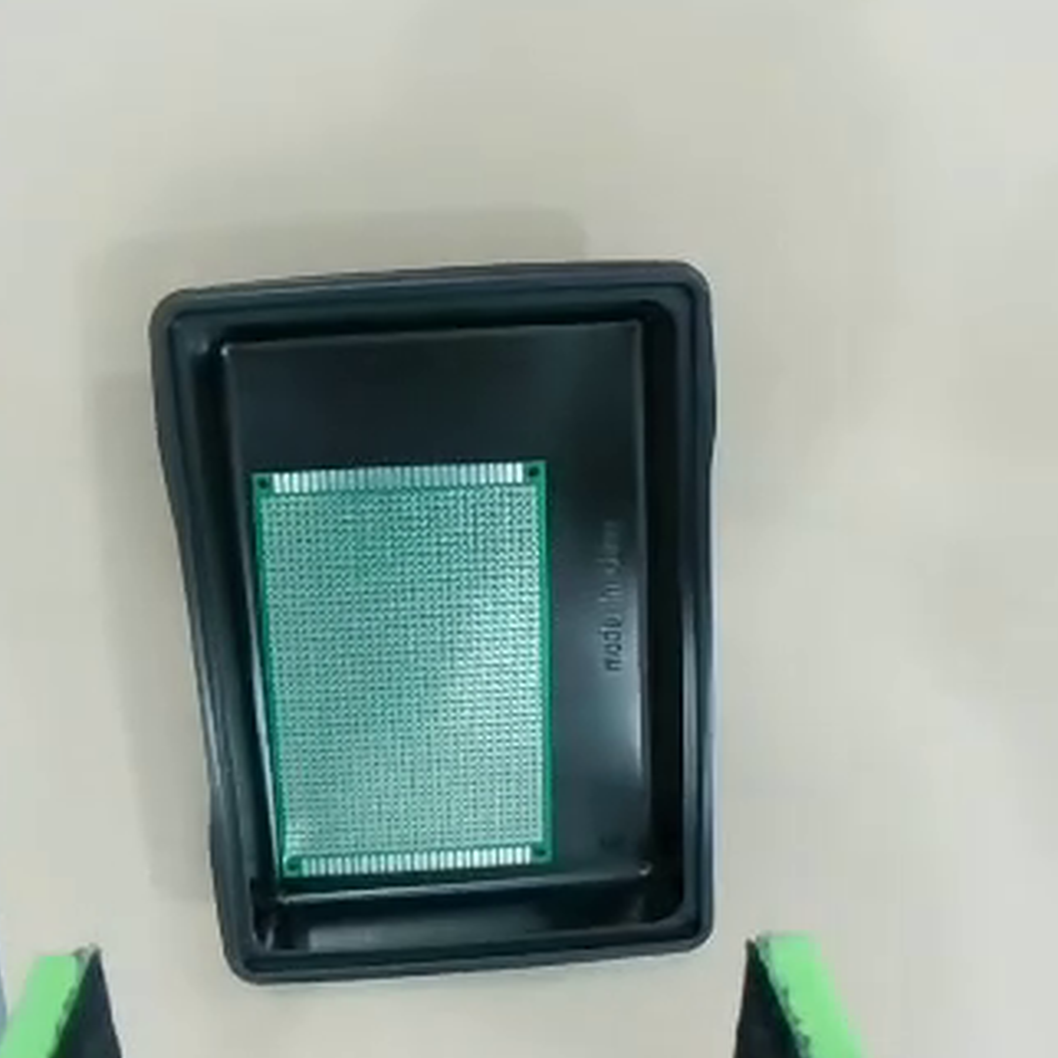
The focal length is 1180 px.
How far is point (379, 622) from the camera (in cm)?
32.5
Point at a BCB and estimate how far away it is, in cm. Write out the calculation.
Pixel: (402, 668)
Endpoints: (396, 468), (412, 872)
Size in pixels = √((412 − 396)² + (872 − 468)²) = 404 px
Physical size ≈ 11.8 cm
Depth = focal length × physical size ÷ size in pixels = 1180 × 11.8 ÷ 404 = 34.5 cm
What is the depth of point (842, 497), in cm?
32.8
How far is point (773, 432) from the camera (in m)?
0.32
